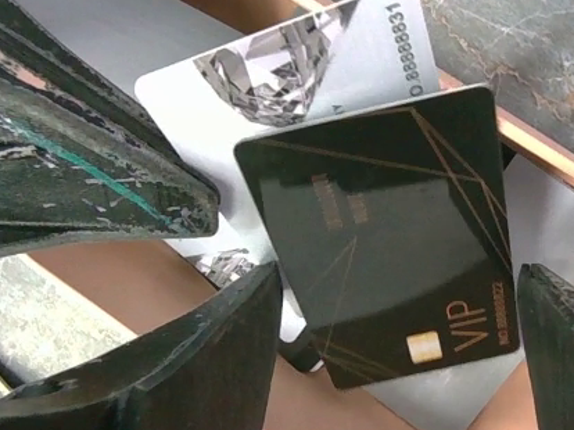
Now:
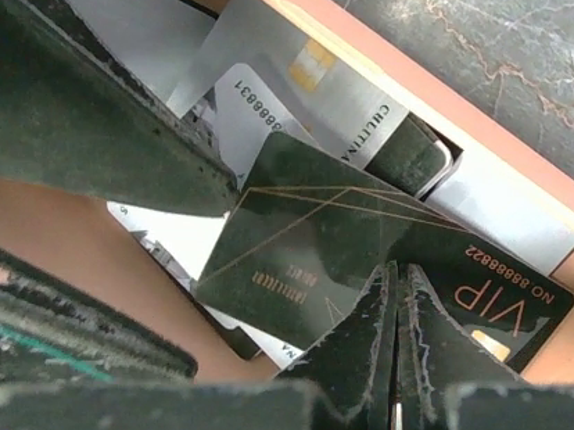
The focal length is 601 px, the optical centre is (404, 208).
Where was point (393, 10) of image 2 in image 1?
hidden
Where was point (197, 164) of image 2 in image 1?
moved
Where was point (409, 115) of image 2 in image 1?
hidden
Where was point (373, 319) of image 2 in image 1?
on the gripper
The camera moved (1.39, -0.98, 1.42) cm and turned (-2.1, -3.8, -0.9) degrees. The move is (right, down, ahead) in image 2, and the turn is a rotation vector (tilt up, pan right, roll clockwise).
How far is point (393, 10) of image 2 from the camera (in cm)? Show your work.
Same point in image 1: hidden, so can't triangulate
Estimated depth ≈ 15.4 cm
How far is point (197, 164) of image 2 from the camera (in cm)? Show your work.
Same point in image 1: it moved, so can't triangulate
Estimated depth ≈ 13.4 cm
